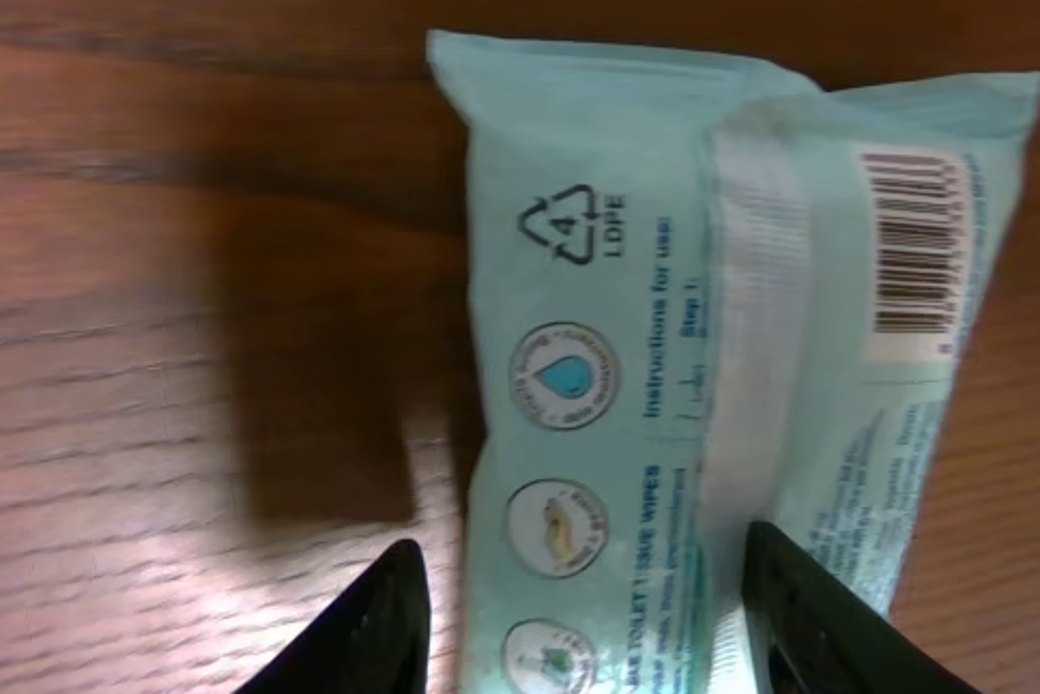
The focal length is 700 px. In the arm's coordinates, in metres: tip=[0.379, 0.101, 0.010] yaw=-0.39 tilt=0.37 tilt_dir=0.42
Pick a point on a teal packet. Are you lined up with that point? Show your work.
Teal packet: pixel (738, 224)
Spot straight below the gripper: (565, 596)
Offset right in the picture ~ 0.021 m
Offset up in the picture ~ 0.050 m
Picture right, in the arm's axes = (cos(yaw), sin(yaw)) = (cos(-0.39), sin(-0.39)) = (0.925, -0.380)
Picture up, in the arm's axes = (-sin(yaw), cos(yaw)) = (0.380, 0.925)
Move = offset right * picture right + offset up * picture up = 0.021 * (0.925, -0.380) + 0.050 * (0.380, 0.925) = (0.038, 0.038) m
New position = tip + move = (0.379, 0.101) + (0.038, 0.038) = (0.417, 0.139) m
Length of the move = sqrt(0.038**2 + 0.038**2) = 0.054 m
Lined up (within 0.02 m)? 0.054 >= 0.02, so no
